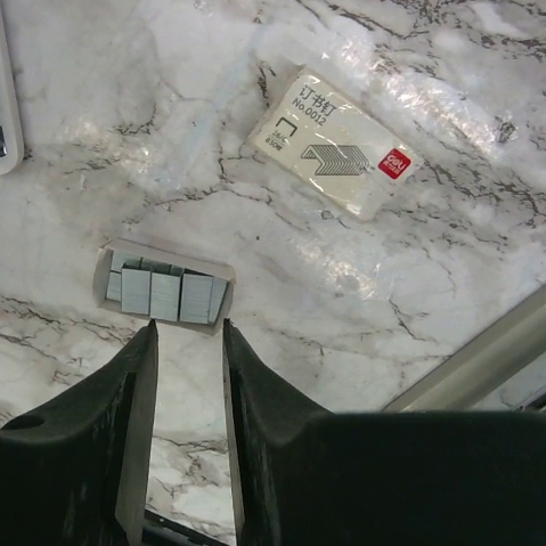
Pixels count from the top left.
the labelled cream staple box at <315, 131> approach-axis distance ahead of gripper (inches):
2.2
the labelled cream staple box at <315, 131> lateral side vs the fingertips:
right
